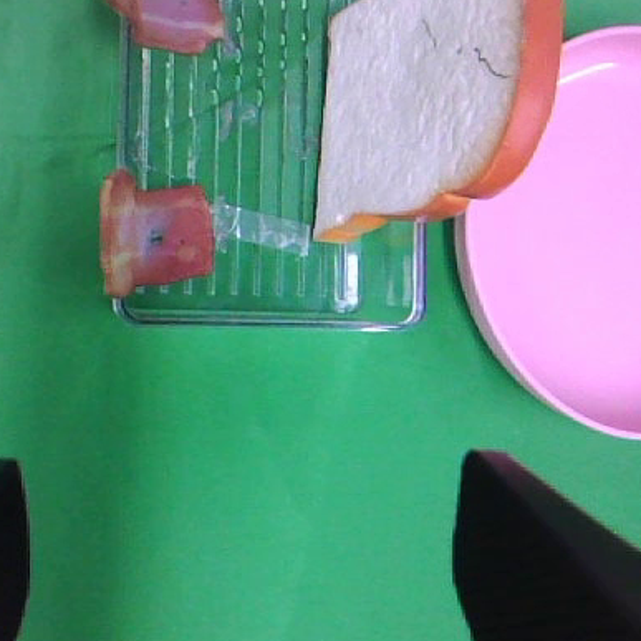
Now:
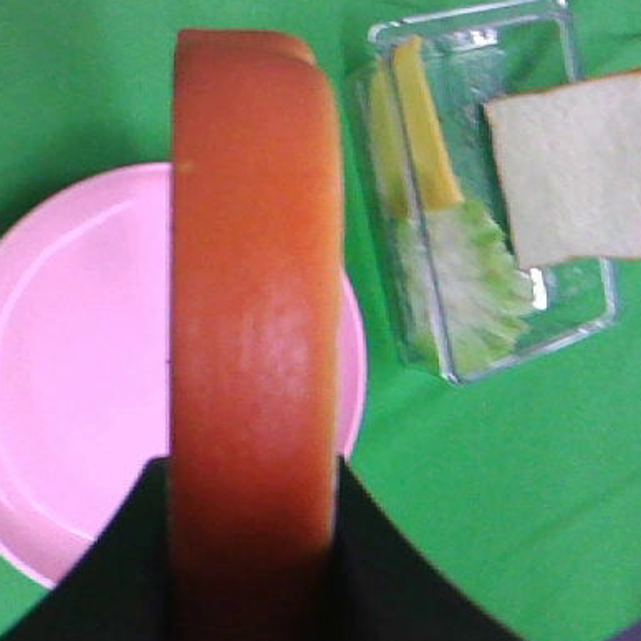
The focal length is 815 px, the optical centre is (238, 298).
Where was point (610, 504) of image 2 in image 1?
out of view
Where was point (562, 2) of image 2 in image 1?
out of view
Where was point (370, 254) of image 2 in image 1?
out of view
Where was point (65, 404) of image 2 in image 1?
[536, 226]
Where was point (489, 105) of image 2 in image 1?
out of view
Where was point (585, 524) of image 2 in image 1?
out of view
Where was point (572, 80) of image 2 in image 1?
out of view
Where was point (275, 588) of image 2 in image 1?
moved
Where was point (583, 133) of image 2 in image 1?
out of view
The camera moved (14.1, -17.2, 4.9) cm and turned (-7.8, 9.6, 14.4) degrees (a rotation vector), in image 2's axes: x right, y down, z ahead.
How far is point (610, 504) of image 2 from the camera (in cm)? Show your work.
In image 1: out of view, so can't triangulate
Depth by eye ≈ 55.9 cm
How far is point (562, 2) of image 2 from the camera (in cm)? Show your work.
In image 1: out of view, so can't triangulate
Depth by eye ≈ 45.6 cm
